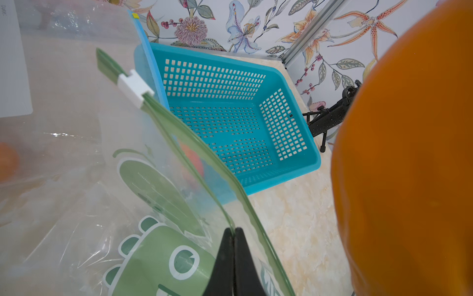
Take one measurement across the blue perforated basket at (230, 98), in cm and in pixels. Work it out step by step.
Real size ≈ 31.6 cm
Edges: (184, 48), (302, 174)
Size in pixels = √((302 - 184)² + (174 - 48)²) = 173 px
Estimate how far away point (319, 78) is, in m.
0.68
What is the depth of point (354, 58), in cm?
58.0
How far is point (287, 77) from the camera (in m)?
0.67
